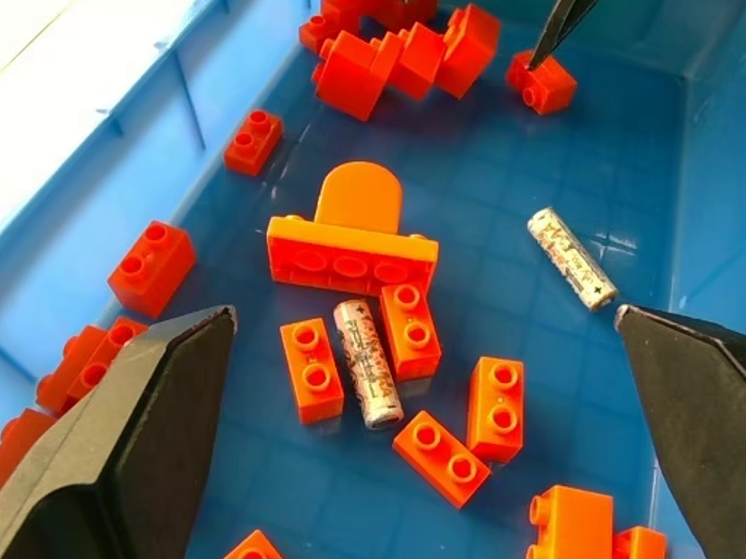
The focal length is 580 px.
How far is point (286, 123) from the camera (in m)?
0.263
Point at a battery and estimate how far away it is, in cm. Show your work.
Position in the image: (367, 364)
Edges: (347, 302), (386, 426)
Size in the image = √((386 − 347)² + (426 − 302)²) = 130 px
Real size ≈ 4.5 cm
Distance = focal length × real size / size in the image = 580 × 4.5 / 130 = 20.1 cm
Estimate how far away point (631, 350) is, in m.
0.096
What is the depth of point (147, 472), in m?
0.066
